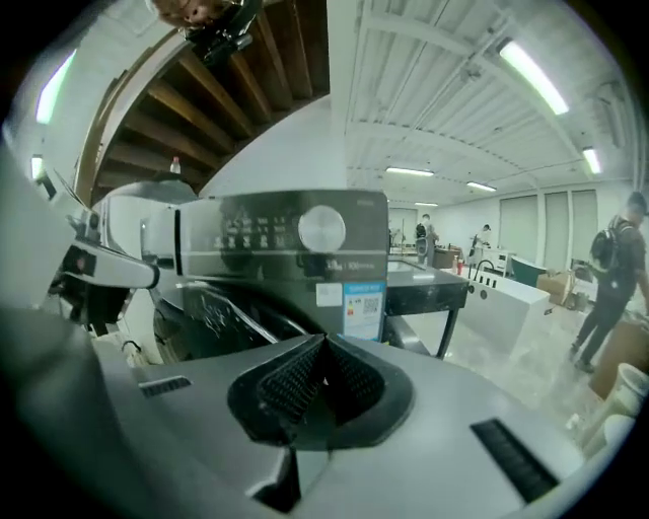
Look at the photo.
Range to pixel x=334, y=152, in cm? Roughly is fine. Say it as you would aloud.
One hundred fifty-nine centimetres
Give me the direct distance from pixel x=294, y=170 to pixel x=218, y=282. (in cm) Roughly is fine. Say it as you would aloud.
One hundred sixty-nine centimetres
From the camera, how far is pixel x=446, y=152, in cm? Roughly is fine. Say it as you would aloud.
Two hundred twenty-two centimetres
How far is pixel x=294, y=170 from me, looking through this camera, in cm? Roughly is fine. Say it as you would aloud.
One hundred fifty-six centimetres
